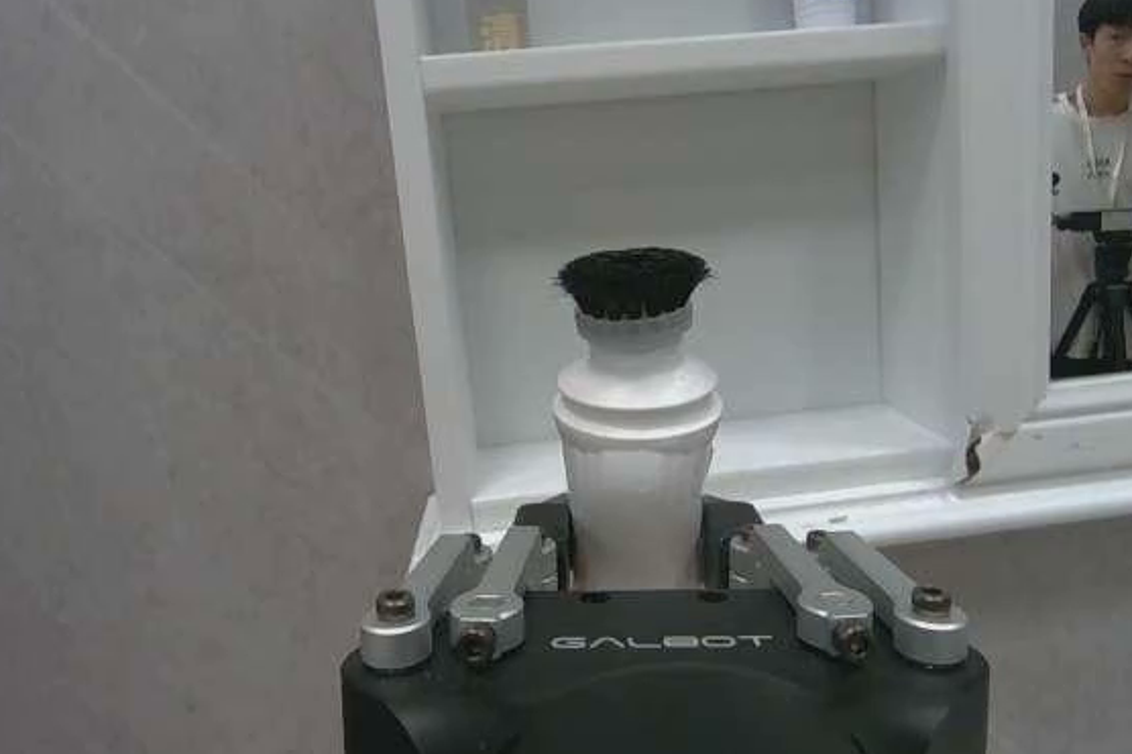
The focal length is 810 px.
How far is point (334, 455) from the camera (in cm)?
48.6
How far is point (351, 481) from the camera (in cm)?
48.9
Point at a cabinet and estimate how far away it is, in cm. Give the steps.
Location: (672, 64)
Opposite edges: (398, 187), (1045, 187)
Span in the image = 1045 - 398 = 647 px
Physical span ≈ 31.0 cm
Depth = focal length × physical span / span in the image = 810 × 31.0 / 647 = 38.8 cm
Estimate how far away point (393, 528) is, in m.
0.50
